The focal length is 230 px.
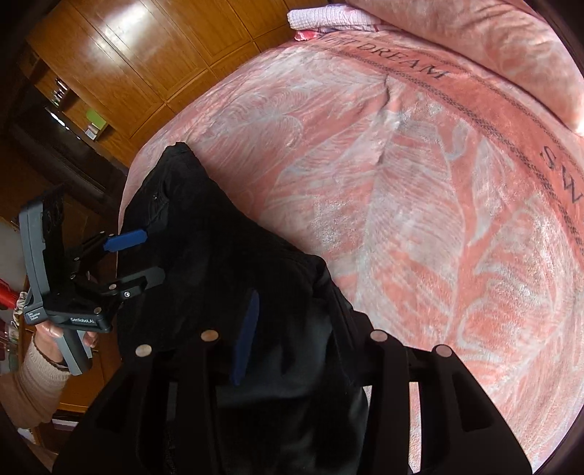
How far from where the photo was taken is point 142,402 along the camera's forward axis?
0.134 ft

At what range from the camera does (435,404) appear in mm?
46

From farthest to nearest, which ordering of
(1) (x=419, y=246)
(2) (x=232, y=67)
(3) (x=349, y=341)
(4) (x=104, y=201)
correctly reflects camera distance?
(4) (x=104, y=201), (2) (x=232, y=67), (1) (x=419, y=246), (3) (x=349, y=341)

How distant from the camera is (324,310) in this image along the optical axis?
13.2 cm

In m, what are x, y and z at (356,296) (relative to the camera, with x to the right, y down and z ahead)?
(0.045, 0.040, 0.152)

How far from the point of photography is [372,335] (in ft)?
0.25

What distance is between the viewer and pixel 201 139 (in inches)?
13.48

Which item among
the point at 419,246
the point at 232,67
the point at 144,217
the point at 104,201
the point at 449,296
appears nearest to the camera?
the point at 449,296

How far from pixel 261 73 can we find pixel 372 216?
0.44m

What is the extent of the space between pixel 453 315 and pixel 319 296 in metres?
0.10

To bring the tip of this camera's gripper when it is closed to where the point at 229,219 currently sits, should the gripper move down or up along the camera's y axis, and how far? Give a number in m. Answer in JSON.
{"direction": "up", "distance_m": 0.054}

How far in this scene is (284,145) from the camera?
247 millimetres

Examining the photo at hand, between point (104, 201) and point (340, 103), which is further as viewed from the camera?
point (104, 201)

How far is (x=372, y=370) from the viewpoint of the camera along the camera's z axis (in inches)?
2.58

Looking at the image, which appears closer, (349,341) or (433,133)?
(349,341)

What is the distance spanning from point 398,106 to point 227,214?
0.23 meters

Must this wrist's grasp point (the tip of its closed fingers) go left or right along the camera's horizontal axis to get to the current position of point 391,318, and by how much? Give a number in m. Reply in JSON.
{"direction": "right", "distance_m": 0.065}

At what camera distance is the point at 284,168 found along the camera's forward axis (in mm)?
229

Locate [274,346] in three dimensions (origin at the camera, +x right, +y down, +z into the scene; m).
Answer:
(-0.012, 0.067, 0.128)

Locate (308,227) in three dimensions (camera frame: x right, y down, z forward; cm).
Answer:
(1.3, -1.0, 19.0)

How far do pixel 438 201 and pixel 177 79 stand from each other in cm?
168.6

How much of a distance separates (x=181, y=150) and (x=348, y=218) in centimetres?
25.7

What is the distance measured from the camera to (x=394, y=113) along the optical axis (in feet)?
0.68

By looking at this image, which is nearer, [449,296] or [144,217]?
[449,296]

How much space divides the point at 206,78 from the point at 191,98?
0.603 ft

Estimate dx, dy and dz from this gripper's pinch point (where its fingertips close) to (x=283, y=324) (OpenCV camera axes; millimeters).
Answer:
(-7, 17, 3)

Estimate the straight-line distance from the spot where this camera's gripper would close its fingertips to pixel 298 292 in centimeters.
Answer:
0.9
